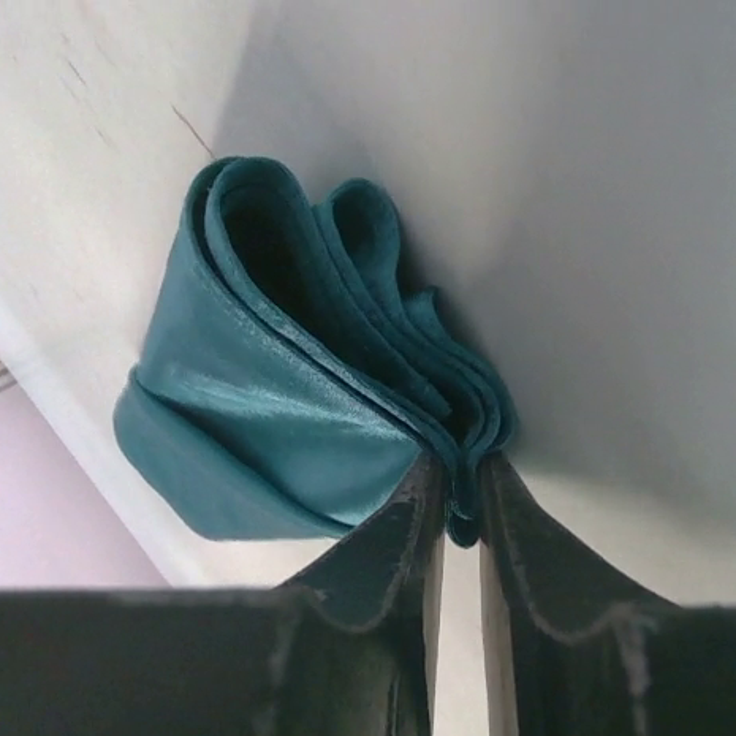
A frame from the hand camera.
Where does the fabric at <303, 379> sit, left or right, with respect to the gripper?
Options: left | right
left
Along the approach vector, what's the offset from the TCP to the fabric at <303, 379>? Answer in millimetres.
11mm
